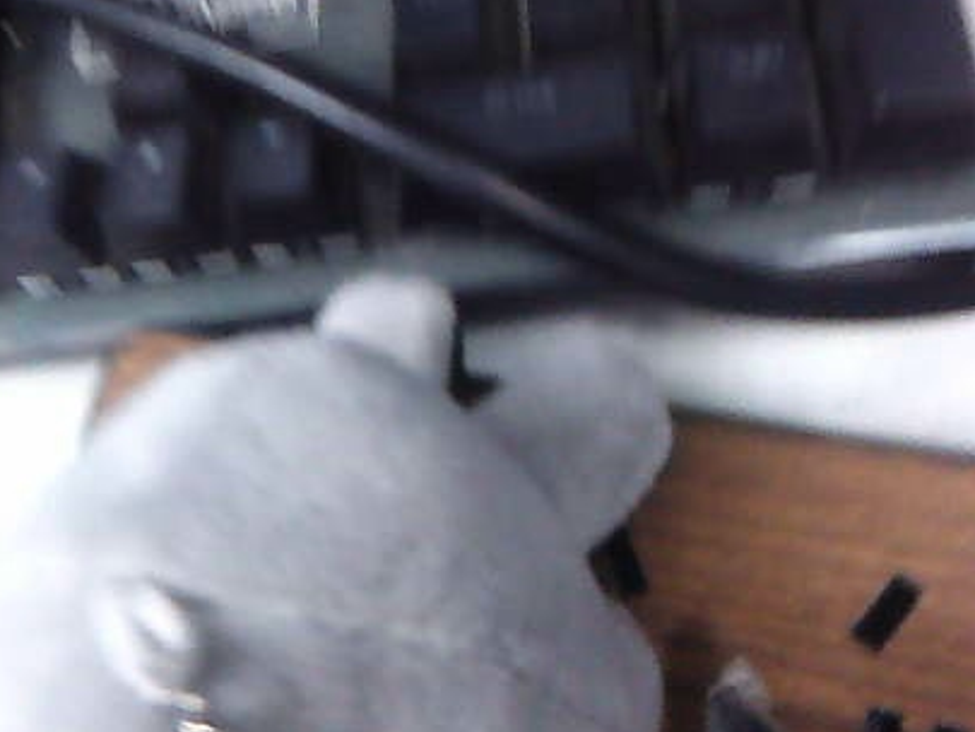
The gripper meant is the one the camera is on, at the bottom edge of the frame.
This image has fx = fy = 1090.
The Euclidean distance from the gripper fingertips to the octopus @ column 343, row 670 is 0.8 inches.
